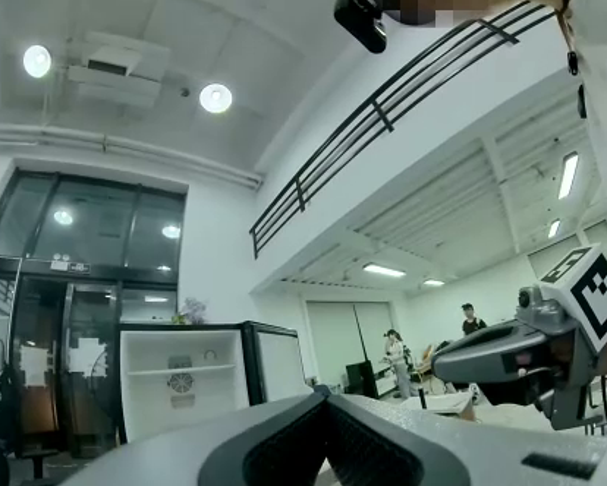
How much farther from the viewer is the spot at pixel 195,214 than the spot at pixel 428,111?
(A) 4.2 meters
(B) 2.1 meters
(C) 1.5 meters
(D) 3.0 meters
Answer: (B)
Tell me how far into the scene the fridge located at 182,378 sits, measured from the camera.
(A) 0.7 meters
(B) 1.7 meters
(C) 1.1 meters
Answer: (A)
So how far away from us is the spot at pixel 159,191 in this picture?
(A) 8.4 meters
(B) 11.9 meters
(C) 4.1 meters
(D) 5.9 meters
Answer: (C)
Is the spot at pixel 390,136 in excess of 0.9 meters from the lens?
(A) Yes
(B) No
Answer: (A)
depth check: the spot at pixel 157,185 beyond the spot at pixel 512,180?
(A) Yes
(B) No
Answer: (A)
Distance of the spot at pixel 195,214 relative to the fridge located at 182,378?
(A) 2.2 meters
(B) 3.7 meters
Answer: (B)
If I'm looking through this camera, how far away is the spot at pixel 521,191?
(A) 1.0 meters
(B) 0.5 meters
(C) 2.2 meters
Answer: (C)
